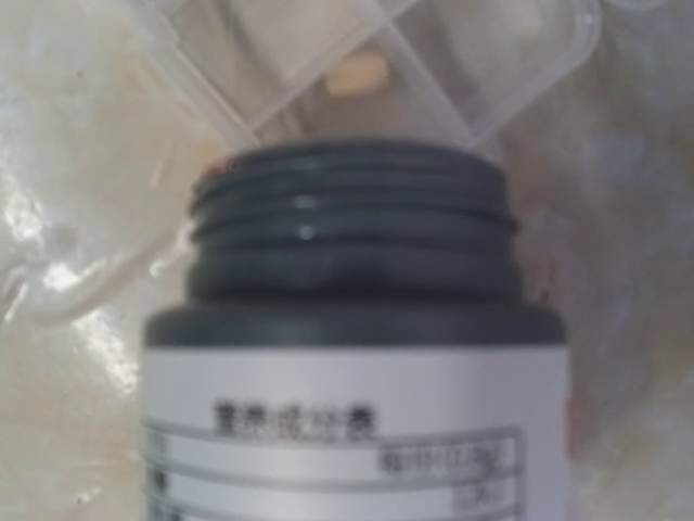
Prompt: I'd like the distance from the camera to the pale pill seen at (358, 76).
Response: approx. 104 millimetres

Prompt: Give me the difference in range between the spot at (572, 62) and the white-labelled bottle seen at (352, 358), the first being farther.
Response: approx. 65 millimetres

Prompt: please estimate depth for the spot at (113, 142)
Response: approx. 102 millimetres

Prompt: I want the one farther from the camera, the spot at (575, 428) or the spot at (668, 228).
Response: the spot at (575, 428)

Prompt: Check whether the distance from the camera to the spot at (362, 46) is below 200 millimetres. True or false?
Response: true

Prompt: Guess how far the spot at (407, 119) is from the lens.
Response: approx. 108 millimetres

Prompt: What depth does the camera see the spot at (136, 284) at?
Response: approx. 113 millimetres

